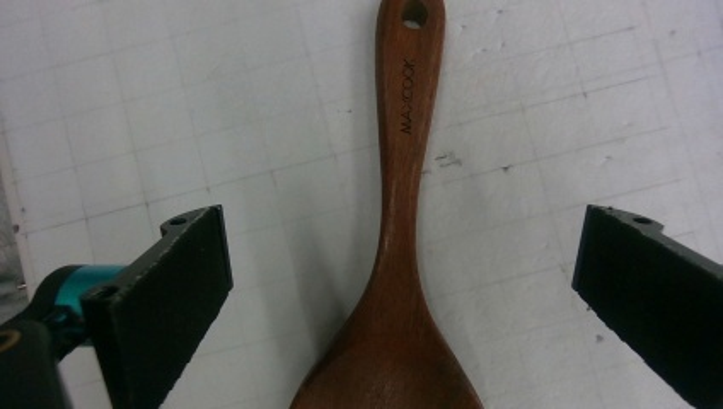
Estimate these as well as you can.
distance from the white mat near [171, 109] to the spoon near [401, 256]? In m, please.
roughly 0.097 m
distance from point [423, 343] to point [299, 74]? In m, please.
roughly 0.101 m
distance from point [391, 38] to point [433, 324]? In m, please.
roughly 0.093 m
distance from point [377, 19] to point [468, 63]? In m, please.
roughly 0.035 m
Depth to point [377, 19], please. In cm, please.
roughly 12.6 cm
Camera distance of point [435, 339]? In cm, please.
roughly 11.5 cm
